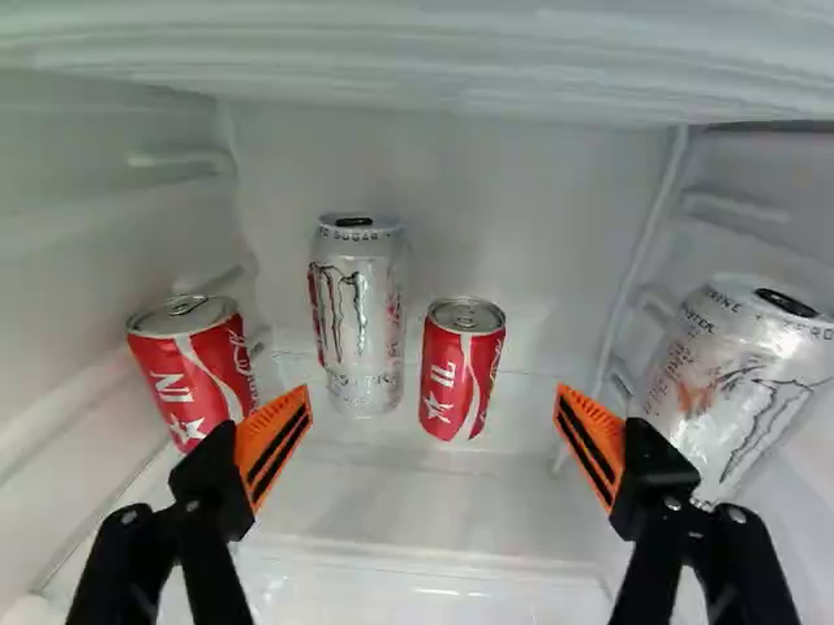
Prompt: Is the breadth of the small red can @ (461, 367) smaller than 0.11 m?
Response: yep

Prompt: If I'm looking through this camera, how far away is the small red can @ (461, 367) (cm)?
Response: 20.6 cm

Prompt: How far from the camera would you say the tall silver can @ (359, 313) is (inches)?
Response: 8.1 in

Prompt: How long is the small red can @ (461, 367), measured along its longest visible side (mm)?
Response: 101 mm

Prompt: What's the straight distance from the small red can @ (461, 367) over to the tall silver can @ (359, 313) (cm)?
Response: 7.7 cm

